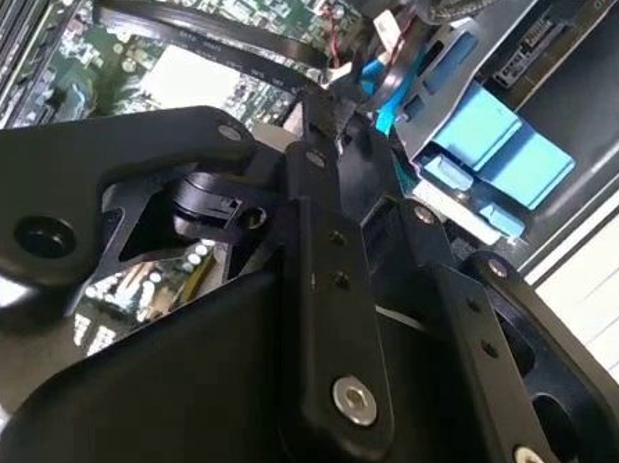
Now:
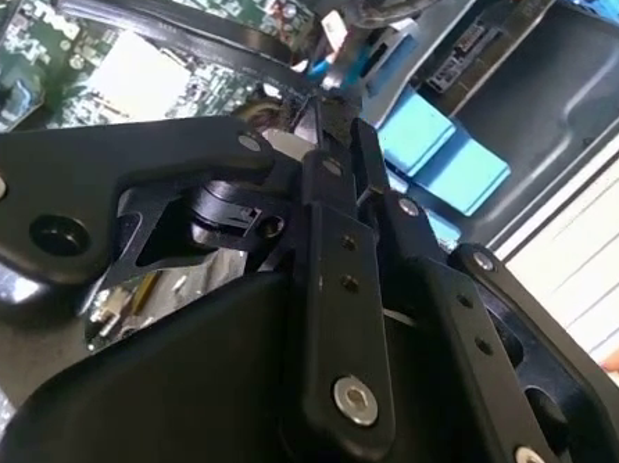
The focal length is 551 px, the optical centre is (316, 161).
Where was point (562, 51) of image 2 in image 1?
[617, 47]
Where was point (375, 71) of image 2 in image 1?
[432, 69]
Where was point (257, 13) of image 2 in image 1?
[306, 14]
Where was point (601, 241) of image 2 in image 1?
out of view
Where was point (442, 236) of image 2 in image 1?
[506, 230]
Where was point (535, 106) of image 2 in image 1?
[591, 101]
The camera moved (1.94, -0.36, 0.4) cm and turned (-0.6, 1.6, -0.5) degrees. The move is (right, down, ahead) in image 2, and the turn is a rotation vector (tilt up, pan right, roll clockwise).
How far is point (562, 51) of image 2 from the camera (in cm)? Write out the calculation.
Match in image 1: (617, 47)
Lens distortion: small
With the camera's turn undone = (617, 47) rotated by (0.6, -1.6, 0.5) degrees = (599, 45)
Disparity in x = 599 - 562 = 37 px
Pixels from centre = 599 - 316 = 283 px
Depth = (focal length * move right - pixels from centre * move ahead) / disparity = (551 * 1.94 - 283 * 0.4) / 37 = (1068.94 - 113.2) / 37 = 955.74 / 37 = 25.8 cm
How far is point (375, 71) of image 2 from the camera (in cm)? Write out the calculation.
Match in image 1: (432, 69)
Lens distortion: small
With the camera's turn undone = (432, 69) rotated by (0.6, -1.6, 0.5) degrees = (417, 65)
Disparity in x = 417 - 375 = 42 px
Pixels from centre = 417 - 316 = 101 px
Depth = (focal length * move right - pixels from centre * move ahead) / disparity = (551 * 1.94 - 101 * 0.4) / 42 = (1068.94 - 40.4) / 42 = 1028.54 / 42 = 24.5 cm
